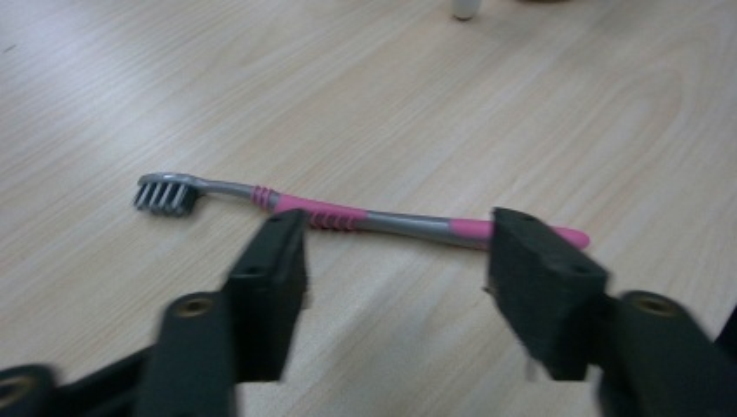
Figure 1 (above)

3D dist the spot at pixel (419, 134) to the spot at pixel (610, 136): 84 mm.
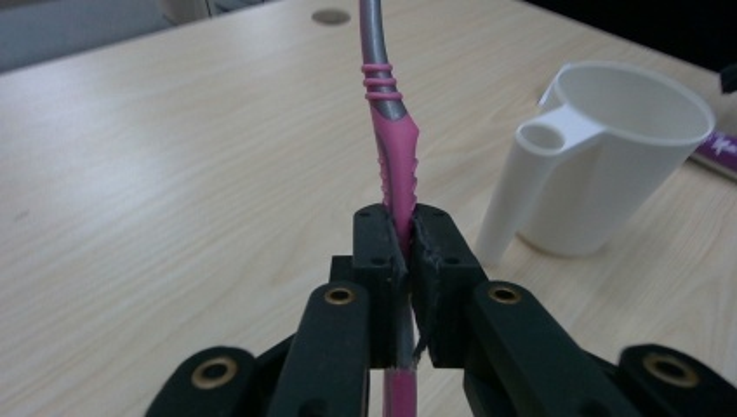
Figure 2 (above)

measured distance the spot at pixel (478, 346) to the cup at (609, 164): 152 mm.
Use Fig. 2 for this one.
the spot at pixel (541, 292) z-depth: 225 mm.
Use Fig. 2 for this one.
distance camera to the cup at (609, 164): 180 mm.
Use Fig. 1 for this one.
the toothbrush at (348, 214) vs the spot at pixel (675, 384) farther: The toothbrush at (348, 214).
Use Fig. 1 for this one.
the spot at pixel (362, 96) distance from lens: 194 mm.
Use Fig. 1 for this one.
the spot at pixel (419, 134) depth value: 177 mm.
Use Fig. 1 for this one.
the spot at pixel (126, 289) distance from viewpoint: 145 mm.
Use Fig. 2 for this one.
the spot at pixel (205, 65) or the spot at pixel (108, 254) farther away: The spot at pixel (205, 65).
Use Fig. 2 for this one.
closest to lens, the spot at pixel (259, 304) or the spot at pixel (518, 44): The spot at pixel (259, 304).
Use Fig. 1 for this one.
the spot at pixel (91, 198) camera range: 172 mm.
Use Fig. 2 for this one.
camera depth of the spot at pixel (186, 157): 284 mm.
